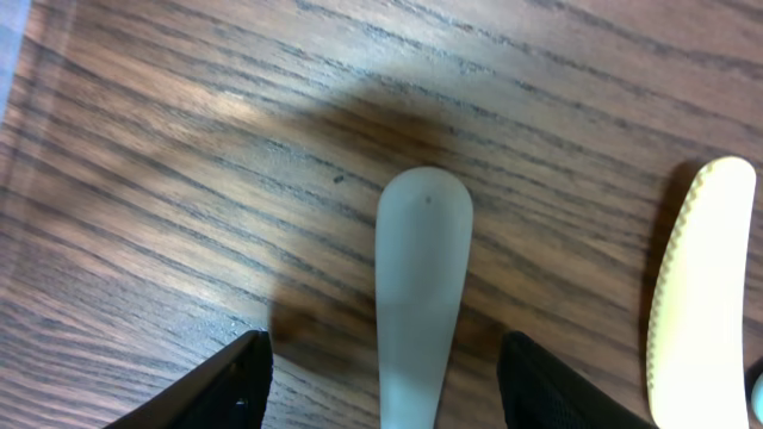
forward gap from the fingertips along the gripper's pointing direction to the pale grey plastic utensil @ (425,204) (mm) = 15
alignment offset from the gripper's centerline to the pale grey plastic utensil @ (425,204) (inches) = 0.5 to the right / 1.3 up
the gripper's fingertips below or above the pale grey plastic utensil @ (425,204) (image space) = below
